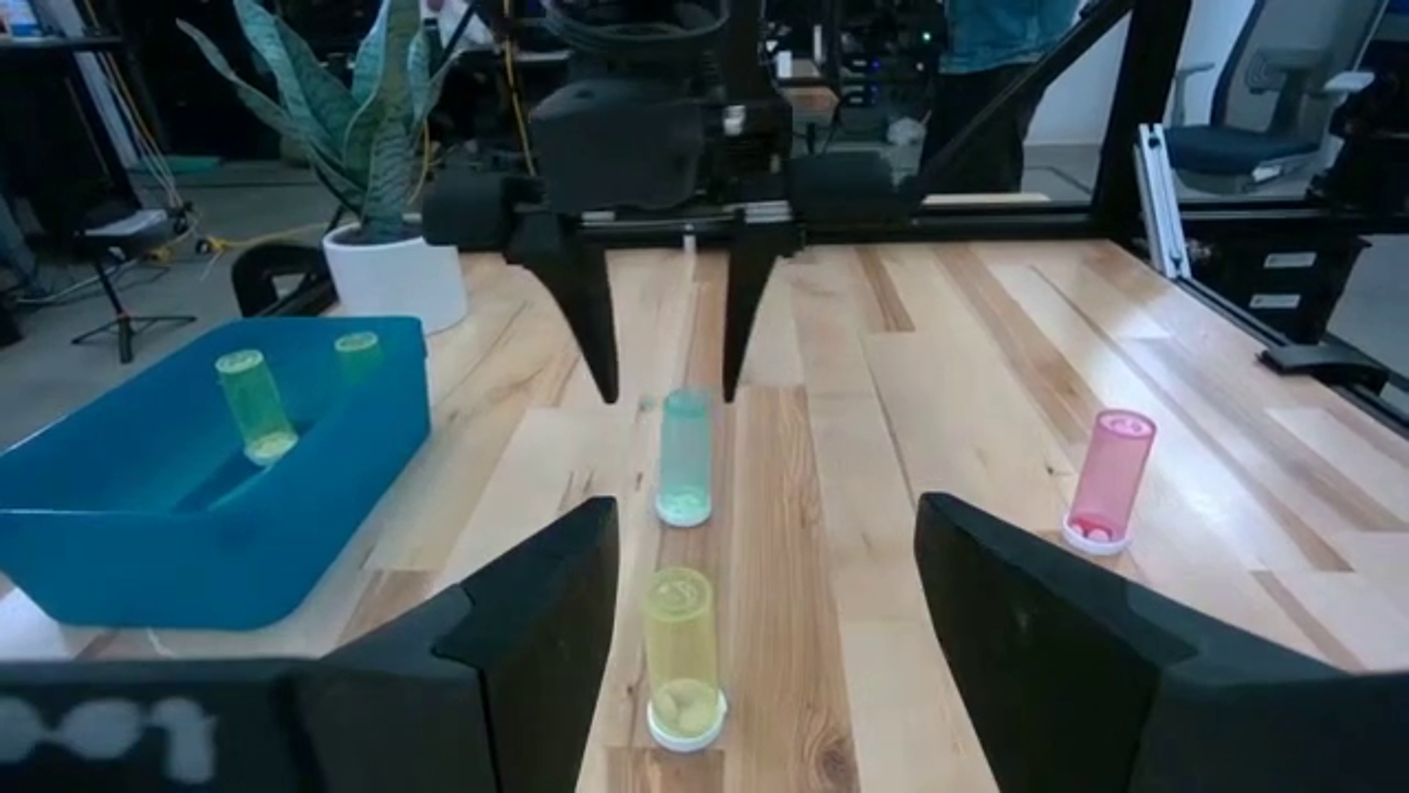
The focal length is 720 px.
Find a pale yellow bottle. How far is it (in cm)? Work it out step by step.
Location: (687, 708)
Edges: (648, 660), (716, 658)
Size in pixels = sqrt((716 - 648)^2 + (660 - 658)^2) = 68 px
Real size ≈ 2.2 cm
Distance = focal length * real size / size in pixels = 720 * 2.2 / 68 = 23.3 cm
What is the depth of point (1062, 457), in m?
0.391
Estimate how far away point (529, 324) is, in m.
0.576
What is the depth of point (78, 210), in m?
3.745
